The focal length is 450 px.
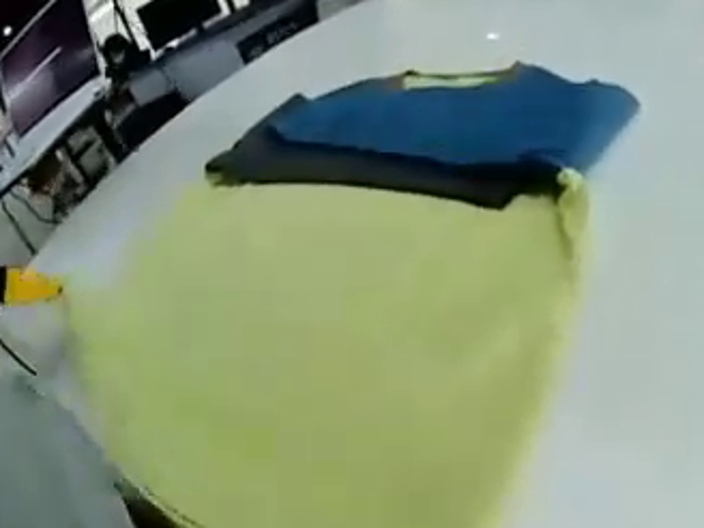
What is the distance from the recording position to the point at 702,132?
25.9cm

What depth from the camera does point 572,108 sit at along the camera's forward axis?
11.84 inches

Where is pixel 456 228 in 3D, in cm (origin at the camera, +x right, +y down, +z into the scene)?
(5.9, -2.1, 25.8)

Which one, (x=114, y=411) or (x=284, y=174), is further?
(x=284, y=174)

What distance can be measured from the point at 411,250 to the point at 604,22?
1.709 ft

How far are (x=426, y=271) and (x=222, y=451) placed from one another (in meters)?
0.138

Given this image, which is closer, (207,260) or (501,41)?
(207,260)

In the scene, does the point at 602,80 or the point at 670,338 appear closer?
the point at 670,338

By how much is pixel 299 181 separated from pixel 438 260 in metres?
0.170

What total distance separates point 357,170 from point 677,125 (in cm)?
25.1

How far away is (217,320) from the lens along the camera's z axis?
0.896ft

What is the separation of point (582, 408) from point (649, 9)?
28.35 inches

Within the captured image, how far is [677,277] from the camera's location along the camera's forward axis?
0.180 meters

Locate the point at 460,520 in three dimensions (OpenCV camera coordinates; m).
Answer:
(0.036, 0.089, 0.136)

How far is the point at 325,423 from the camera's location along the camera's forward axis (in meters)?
0.186

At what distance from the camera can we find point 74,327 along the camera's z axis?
36.1 cm

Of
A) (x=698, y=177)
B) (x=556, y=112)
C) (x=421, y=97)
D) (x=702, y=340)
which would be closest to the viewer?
(x=702, y=340)

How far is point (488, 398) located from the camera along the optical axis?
170mm

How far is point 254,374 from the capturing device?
0.737 ft

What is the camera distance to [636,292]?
183 mm

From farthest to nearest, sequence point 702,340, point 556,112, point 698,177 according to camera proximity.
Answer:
point 556,112 > point 698,177 > point 702,340

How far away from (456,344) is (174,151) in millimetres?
556

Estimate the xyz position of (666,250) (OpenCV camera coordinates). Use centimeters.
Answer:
(15.9, -1.4, 19.4)
